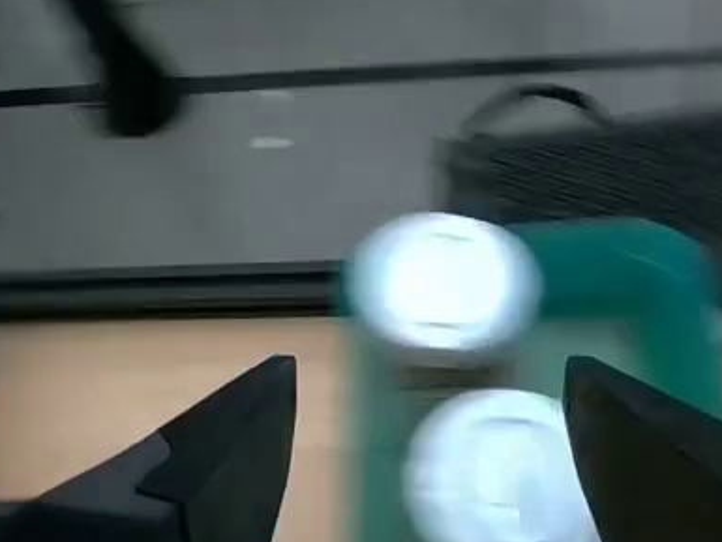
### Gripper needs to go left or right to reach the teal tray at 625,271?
Right

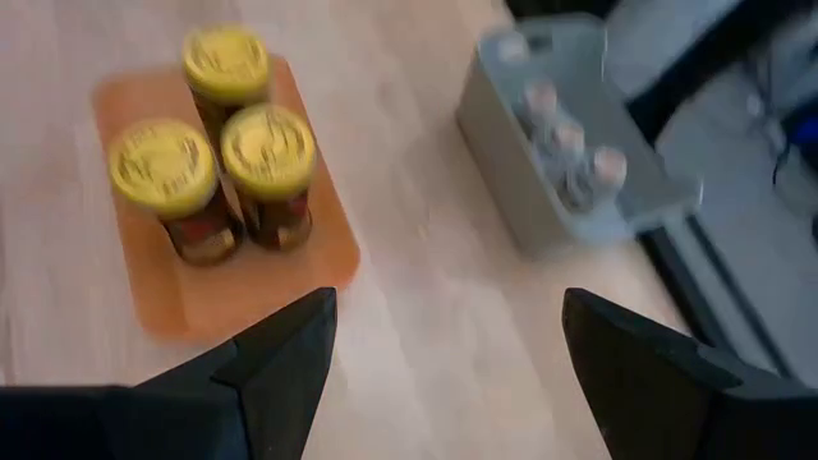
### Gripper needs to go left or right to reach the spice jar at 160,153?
Left

